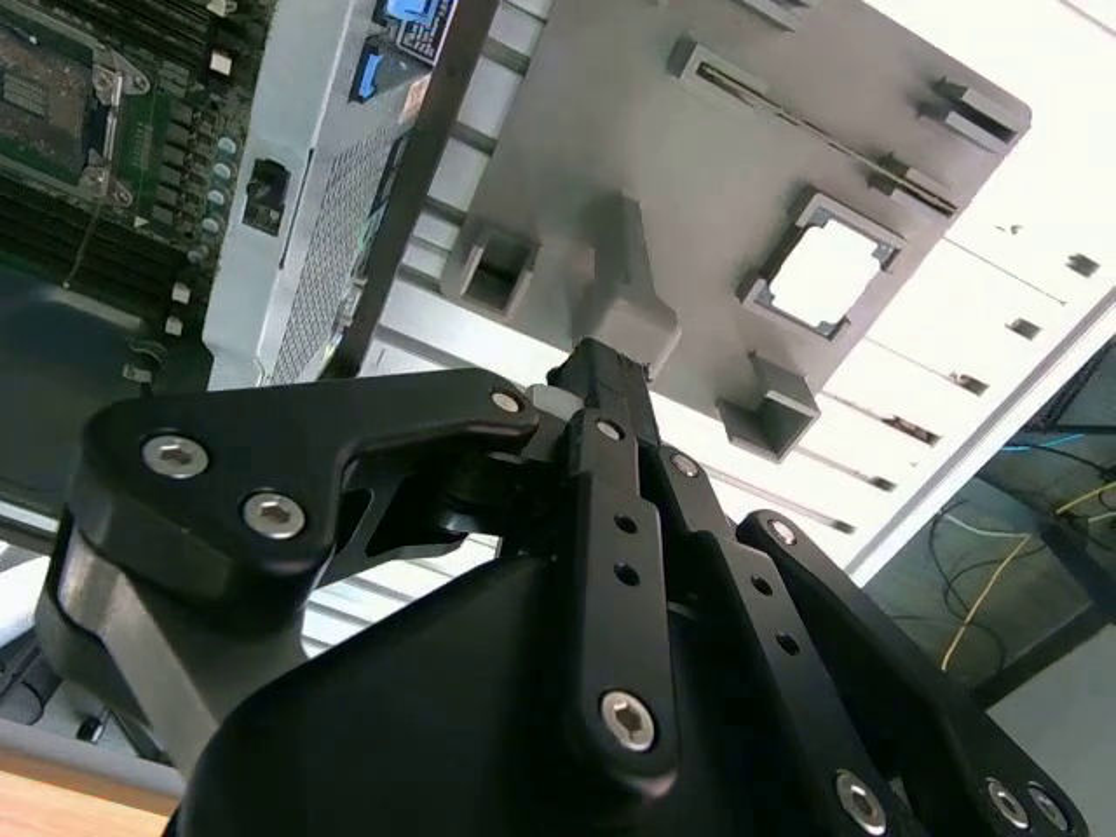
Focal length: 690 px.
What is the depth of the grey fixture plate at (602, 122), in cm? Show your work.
Real size ≈ 21.5 cm
Edges: (520, 90), (915, 266)
Size in pixels = sqrt((915 - 520)^2 + (266 - 90)^2) = 432 px
Distance = focal length * real size / size in pixels = 690 * 21.5 / 432 = 34.3 cm
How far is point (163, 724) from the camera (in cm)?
6.7
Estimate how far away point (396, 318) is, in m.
0.38
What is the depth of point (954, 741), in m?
0.08
